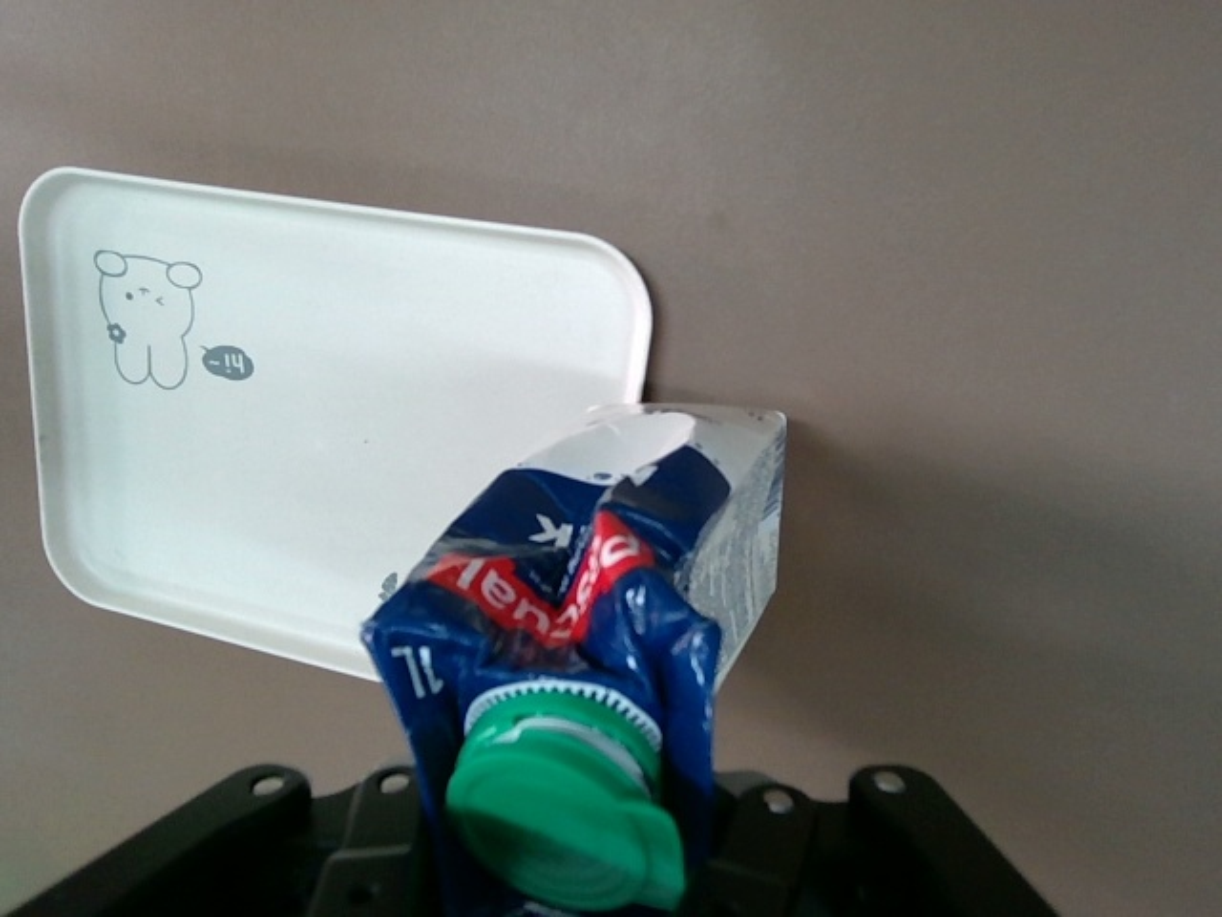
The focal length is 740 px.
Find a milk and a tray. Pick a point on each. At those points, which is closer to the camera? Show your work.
Milk: pixel (592, 614), depth ≈ 10.4 cm
Tray: pixel (382, 438), depth ≈ 34.3 cm
Comparison: 10.4 < 34.3
Answer: milk
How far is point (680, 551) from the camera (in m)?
0.114
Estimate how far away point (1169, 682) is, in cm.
29.1
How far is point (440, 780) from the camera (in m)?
0.103
